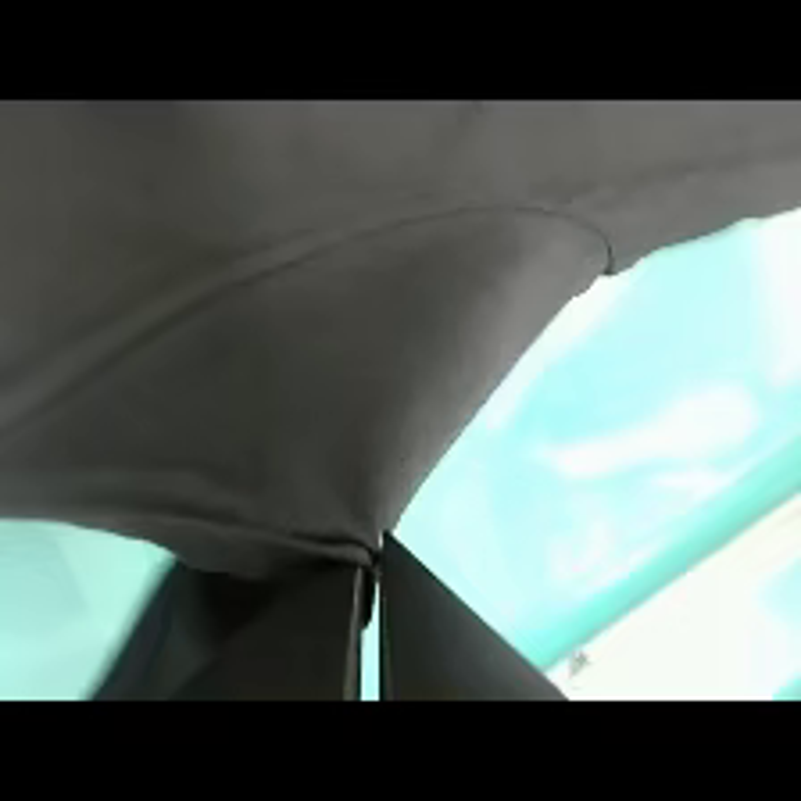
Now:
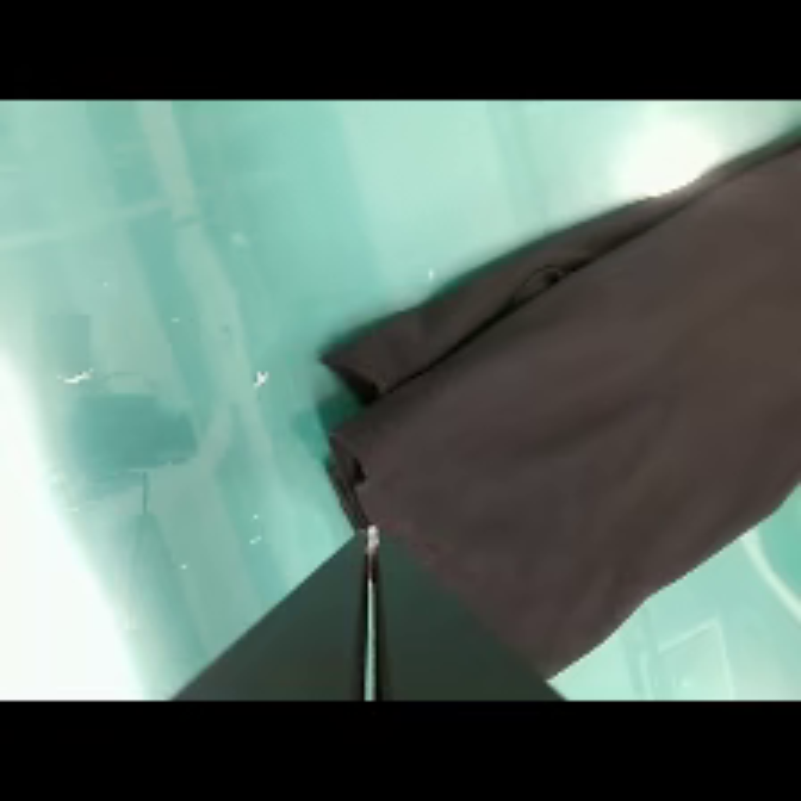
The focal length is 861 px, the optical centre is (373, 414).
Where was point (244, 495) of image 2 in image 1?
out of view
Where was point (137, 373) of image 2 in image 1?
out of view
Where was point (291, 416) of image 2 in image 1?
out of view
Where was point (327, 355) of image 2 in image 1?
out of view
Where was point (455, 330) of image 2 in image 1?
out of view
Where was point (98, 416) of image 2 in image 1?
out of view
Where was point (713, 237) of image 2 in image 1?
out of view
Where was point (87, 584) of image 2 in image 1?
out of view
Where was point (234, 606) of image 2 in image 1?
out of view
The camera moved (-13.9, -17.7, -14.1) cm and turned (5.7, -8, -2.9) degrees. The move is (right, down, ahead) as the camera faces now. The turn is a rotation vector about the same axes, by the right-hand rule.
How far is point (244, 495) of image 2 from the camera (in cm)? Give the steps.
In image 1: out of view, so can't triangulate
Depth by eye ≈ 39.3 cm
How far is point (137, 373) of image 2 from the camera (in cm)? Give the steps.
In image 1: out of view, so can't triangulate
Depth by eye ≈ 37.2 cm
